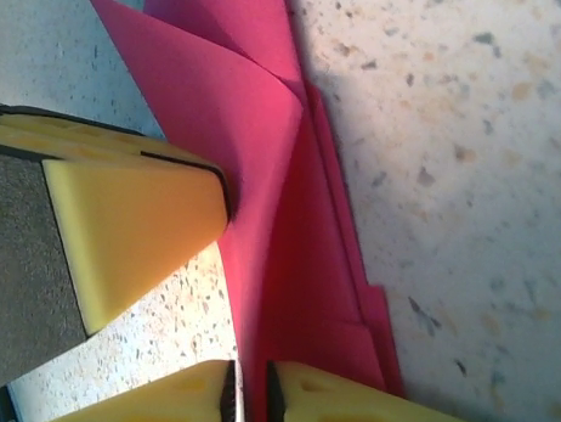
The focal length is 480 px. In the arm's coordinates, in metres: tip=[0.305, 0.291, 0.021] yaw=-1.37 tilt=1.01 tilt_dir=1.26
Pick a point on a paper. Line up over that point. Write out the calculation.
Paper: pixel (211, 61)
Spot straight below the gripper: (251, 383)
Offset right in the picture ≈ -0.022 m
Offset up in the picture ≈ 0.068 m
Picture right, in the arm's axes = (cos(yaw), sin(yaw)) = (cos(-1.37), sin(-1.37)) = (0.199, -0.980)
Picture up, in the arm's axes = (-sin(yaw), cos(yaw)) = (0.980, 0.199)
Move = offset right * picture right + offset up * picture up = -0.022 * (0.199, -0.980) + 0.068 * (0.980, 0.199) = (0.062, 0.035) m
Goal = tip + move = (0.305, 0.291) + (0.062, 0.035) = (0.367, 0.326) m
Length of the move = sqrt(0.062^2 + 0.035^2) = 0.071 m
Already lined up (within 0.02 m)? 0.071 >= 0.02, so no
